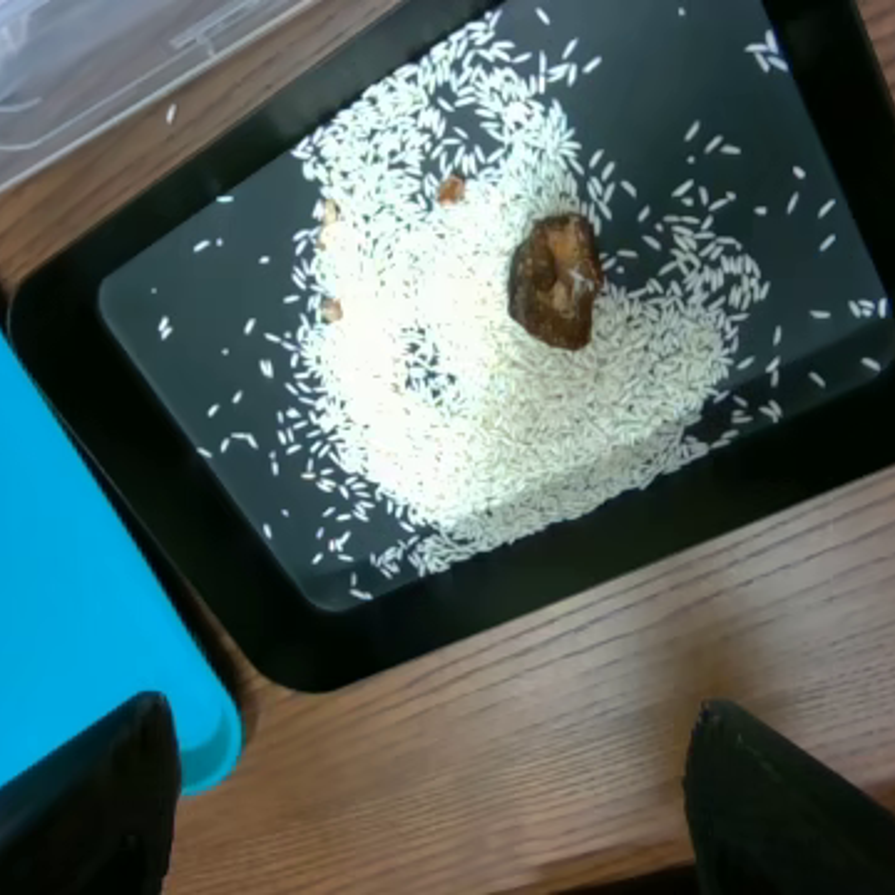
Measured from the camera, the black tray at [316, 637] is 13.3 inches away.
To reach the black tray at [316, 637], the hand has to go left.
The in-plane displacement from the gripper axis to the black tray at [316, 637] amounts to 1.9 inches to the left and 5.7 inches down.
